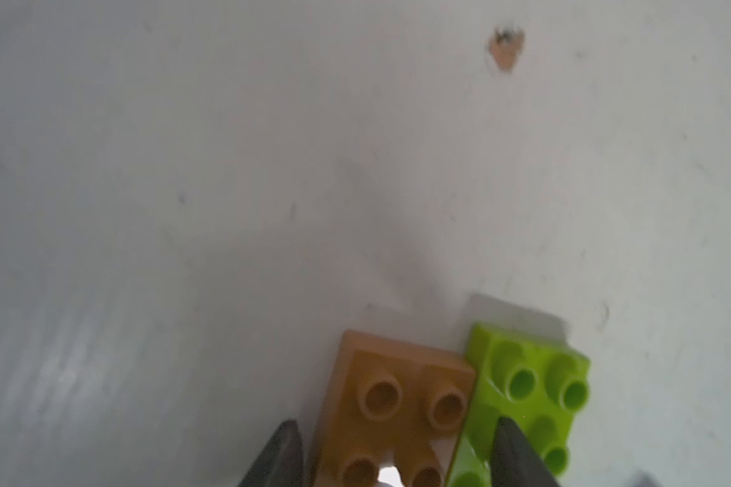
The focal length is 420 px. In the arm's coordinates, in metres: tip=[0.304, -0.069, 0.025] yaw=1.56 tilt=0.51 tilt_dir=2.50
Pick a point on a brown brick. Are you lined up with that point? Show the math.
Brown brick: pixel (389, 412)
Going straight down, the gripper lands at: (371, 424)
Offset right in the picture: about 0.003 m
Offset up in the picture: about 0.003 m
Picture right, in the arm's axes = (cos(yaw), sin(yaw)) = (cos(1.56), sin(1.56)) = (0.011, 1.000)
Picture up, in the arm's axes = (-sin(yaw), cos(yaw)) = (-1.000, 0.011)
Move = offset right * picture right + offset up * picture up = 0.003 * (0.011, 1.000) + 0.003 * (-1.000, 0.011) = (-0.003, 0.003) m
New position = tip + move = (0.304, -0.069) + (-0.003, 0.003) = (0.301, -0.066) m
Distance to move = sqrt((-0.003)^2 + 0.003^2) = 0.004 m
Lined up (within 0.02 m)? 0.004 < 0.02, so yes
